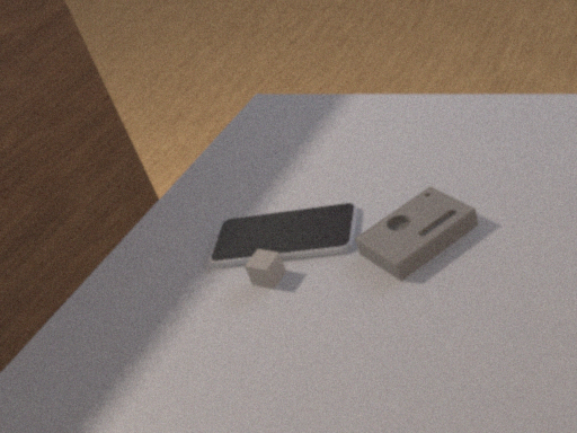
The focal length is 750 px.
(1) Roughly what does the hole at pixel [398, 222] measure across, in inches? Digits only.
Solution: 1
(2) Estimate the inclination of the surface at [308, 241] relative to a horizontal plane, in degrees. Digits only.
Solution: 0
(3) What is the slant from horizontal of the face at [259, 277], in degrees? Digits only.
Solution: 90
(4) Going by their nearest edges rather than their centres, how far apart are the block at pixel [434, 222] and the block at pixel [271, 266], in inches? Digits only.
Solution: 3
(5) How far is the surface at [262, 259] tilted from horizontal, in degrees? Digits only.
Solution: 0
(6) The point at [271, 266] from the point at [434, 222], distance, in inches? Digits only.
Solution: 6
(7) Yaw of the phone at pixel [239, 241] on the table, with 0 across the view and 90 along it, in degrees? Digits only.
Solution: 9
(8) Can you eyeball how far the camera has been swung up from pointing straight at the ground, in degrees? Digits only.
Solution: 55
